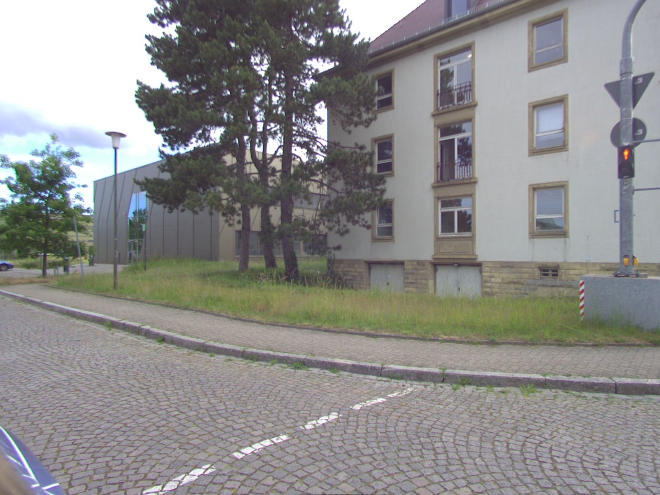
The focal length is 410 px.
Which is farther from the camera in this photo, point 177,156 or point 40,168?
point 40,168

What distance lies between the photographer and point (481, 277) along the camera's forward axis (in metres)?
19.1

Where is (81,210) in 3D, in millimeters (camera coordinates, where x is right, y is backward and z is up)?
(-14212, -24124, 2050)

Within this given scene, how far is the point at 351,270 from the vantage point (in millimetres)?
23830

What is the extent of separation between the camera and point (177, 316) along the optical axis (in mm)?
9531

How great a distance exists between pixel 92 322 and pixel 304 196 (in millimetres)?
8824

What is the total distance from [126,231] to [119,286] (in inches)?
1335

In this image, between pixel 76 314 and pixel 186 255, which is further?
pixel 186 255

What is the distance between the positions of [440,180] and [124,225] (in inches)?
1466

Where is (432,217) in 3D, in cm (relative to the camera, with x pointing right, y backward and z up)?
(516, -2041, 147)

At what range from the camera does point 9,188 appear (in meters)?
22.7

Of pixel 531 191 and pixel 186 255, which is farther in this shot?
pixel 186 255

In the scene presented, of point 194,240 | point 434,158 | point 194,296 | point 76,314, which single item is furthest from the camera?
point 194,240

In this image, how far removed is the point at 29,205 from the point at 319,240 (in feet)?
50.8

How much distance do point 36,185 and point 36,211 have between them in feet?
5.72

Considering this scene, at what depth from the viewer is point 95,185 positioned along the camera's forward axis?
168 feet

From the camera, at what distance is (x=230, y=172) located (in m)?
17.6

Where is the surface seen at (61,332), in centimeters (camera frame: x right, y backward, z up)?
(-538, -846, -165)

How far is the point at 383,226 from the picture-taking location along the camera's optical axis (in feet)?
74.1

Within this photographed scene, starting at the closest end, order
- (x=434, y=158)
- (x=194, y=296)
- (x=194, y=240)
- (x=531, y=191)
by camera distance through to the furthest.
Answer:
(x=194, y=296), (x=531, y=191), (x=434, y=158), (x=194, y=240)

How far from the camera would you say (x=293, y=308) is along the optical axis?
8.80m

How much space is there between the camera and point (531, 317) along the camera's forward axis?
25.2 ft

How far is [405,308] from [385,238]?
1381 cm
